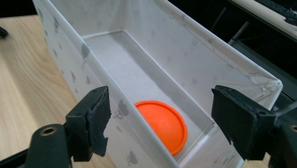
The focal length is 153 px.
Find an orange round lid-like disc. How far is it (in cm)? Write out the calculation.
Position in the image: (162, 124)
Opposite edges: (150, 100), (184, 145)
Apparent span = √((184 - 150)² + (145 - 100)²) = 56 px
True span ≈ 12.5 cm
Distance = focal length × true span / apparent span = 153 × 12.5 / 56 = 34.2 cm
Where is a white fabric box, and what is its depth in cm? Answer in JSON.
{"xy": [105, 79], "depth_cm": 18.1}
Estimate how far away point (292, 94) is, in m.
1.37
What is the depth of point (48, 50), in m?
0.42
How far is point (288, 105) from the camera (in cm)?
140.6
